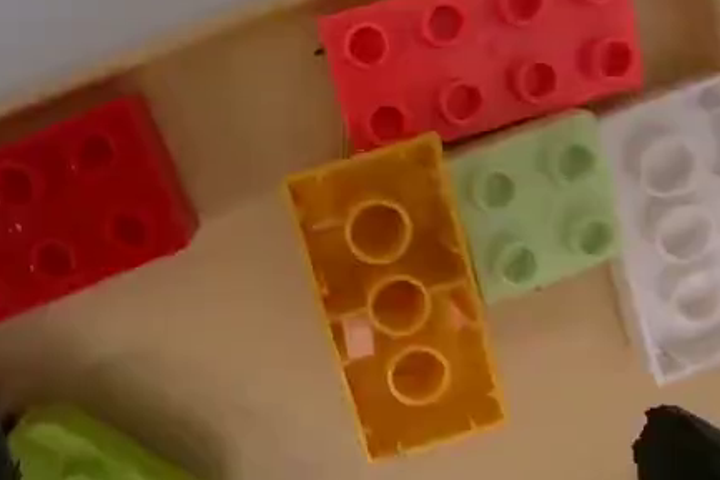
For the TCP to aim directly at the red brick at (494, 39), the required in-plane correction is 35 mm to the right and 45 mm up.
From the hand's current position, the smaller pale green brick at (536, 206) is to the right.
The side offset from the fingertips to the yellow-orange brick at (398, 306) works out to 14 mm to the right.
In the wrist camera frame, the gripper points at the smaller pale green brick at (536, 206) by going up.
